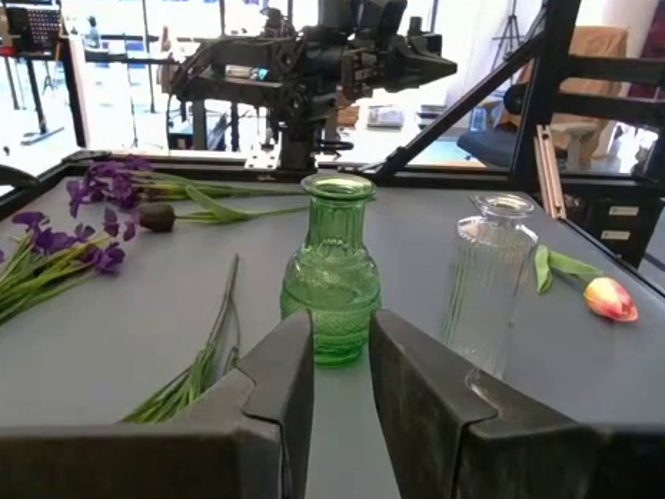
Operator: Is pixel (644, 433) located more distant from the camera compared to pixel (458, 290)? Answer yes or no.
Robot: no
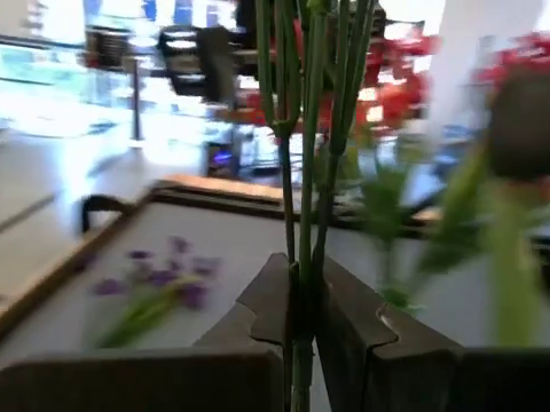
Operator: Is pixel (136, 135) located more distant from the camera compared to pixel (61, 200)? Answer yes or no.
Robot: yes
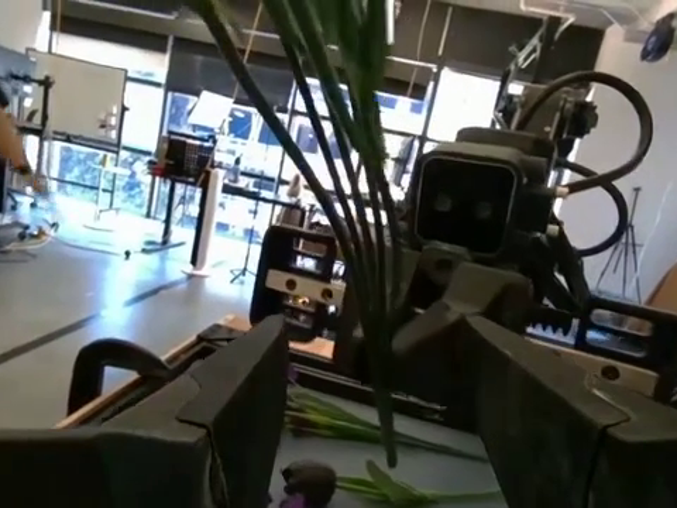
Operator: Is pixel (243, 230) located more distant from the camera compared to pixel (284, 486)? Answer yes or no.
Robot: yes
